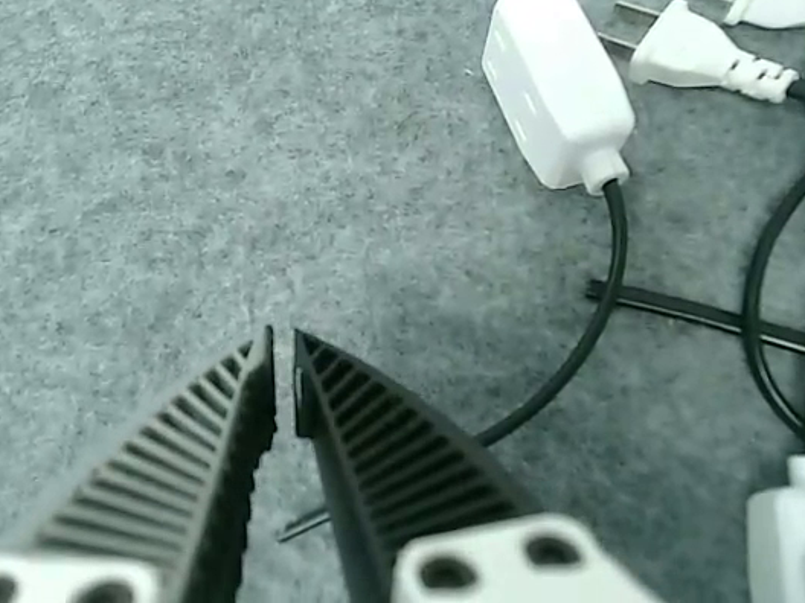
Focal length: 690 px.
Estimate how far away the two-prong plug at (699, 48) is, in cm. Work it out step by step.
Real span ≈ 1.7 cm
Edge pixels: (694, 88), (704, 18)
Apparent span = √((704 − 694)² + (88 − 18)²) = 71 px
Distance from the camera = focal length × real span / apparent span = 690 × 1.7 / 71 = 16.5 cm
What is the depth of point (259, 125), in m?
0.187
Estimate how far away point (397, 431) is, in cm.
9.5
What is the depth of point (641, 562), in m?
0.152
